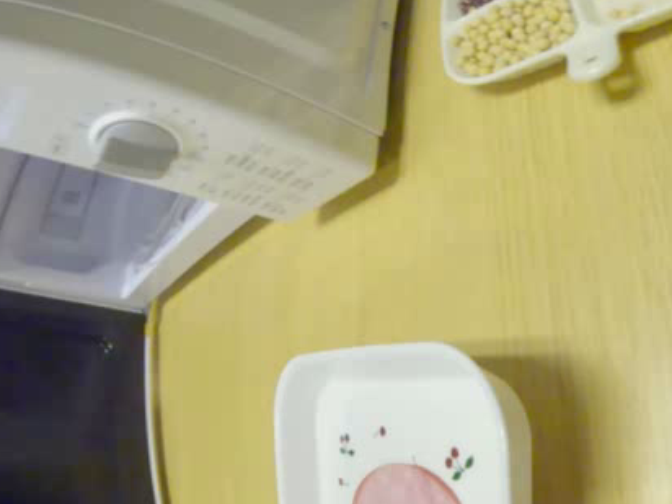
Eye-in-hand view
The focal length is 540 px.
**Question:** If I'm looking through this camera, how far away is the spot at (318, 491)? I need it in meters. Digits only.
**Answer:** 0.232

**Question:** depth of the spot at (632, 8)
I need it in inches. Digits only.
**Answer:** 7.4

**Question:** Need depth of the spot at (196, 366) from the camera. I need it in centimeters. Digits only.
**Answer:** 45.3

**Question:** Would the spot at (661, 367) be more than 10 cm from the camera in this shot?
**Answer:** yes

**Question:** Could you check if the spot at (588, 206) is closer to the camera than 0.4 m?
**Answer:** yes

